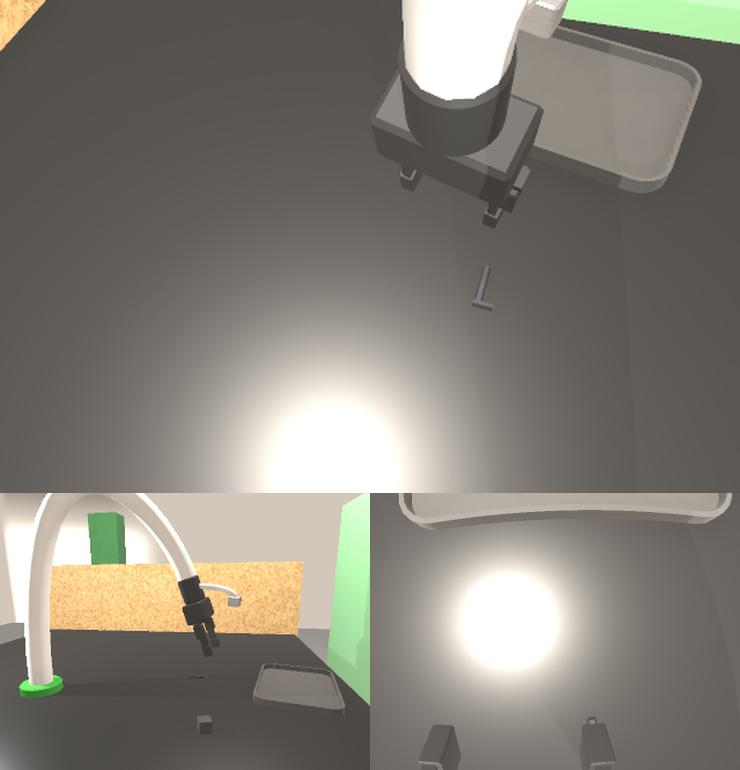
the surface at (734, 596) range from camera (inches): 7.1
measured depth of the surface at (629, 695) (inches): 7.3
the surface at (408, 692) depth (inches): 7.4
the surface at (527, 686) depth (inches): 7.3
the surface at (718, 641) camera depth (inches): 7.2
